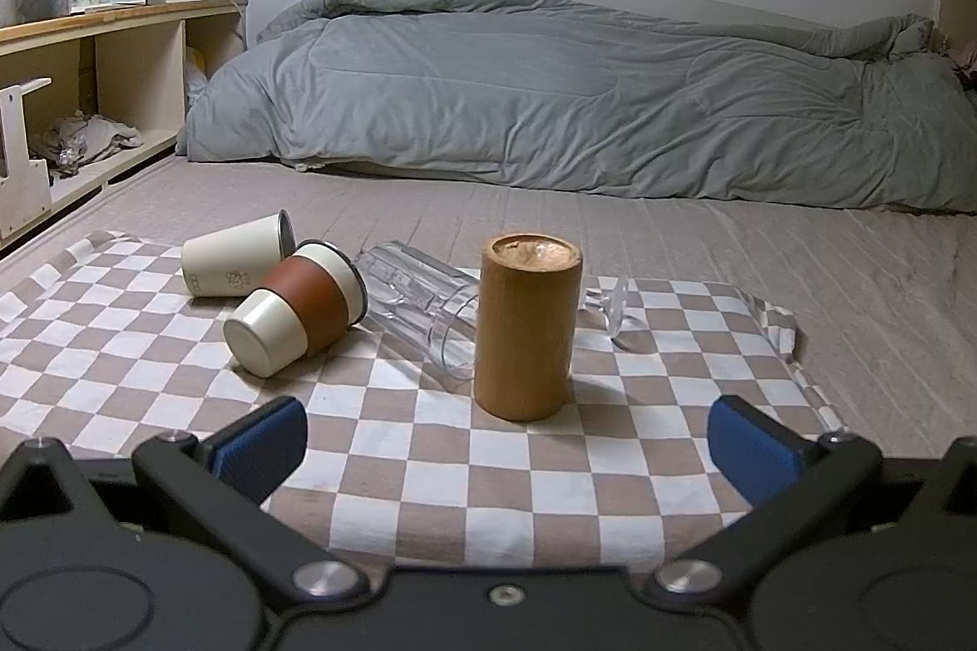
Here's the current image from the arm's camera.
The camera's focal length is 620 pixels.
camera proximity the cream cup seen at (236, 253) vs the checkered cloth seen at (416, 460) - The checkered cloth
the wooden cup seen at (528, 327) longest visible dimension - 0.136 m
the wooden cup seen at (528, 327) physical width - 0.069 m
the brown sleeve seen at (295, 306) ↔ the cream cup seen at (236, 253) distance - 0.122 m
